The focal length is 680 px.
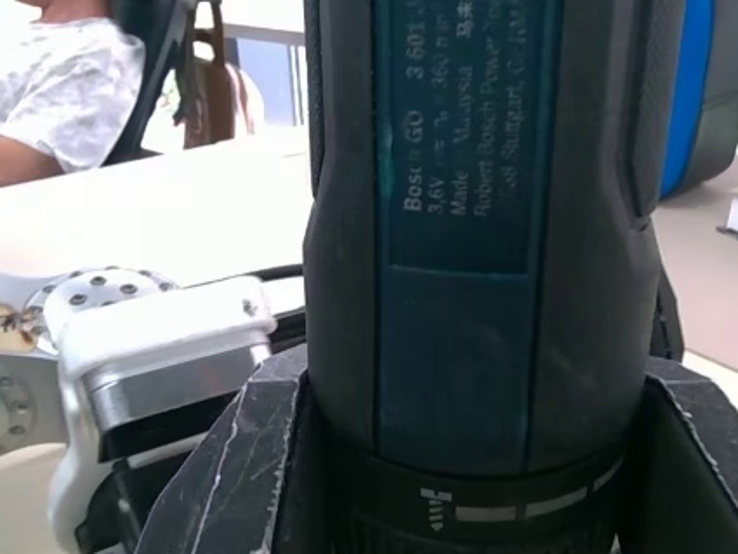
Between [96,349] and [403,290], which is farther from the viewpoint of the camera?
[96,349]

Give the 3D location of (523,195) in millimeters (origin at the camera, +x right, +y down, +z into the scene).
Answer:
(14, -7, 59)

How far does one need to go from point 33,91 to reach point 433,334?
1260mm

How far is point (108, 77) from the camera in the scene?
3.952 ft

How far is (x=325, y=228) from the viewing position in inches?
2.64

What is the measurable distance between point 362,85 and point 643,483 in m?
0.053

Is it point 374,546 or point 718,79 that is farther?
point 718,79

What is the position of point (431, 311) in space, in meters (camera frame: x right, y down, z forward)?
(0.006, 0.003, 0.064)

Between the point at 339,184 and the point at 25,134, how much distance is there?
3.923 ft

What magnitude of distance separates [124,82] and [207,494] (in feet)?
4.230

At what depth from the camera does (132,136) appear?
1.276m

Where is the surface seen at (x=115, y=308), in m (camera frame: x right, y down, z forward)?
(-0.053, 0.007, 0.146)

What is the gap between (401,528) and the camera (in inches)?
2.87

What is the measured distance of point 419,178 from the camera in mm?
61

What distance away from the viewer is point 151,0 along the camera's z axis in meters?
1.308

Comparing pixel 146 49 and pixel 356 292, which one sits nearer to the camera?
pixel 356 292

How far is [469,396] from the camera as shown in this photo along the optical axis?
6.5 centimetres

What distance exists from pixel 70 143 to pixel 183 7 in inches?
14.55

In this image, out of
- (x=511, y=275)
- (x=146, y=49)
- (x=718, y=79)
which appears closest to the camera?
(x=511, y=275)

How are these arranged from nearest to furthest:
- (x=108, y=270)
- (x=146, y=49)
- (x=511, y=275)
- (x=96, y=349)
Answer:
(x=511, y=275), (x=96, y=349), (x=108, y=270), (x=146, y=49)

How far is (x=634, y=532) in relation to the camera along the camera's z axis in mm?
77

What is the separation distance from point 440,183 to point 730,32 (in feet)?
1.801

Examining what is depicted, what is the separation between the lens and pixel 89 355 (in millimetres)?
133
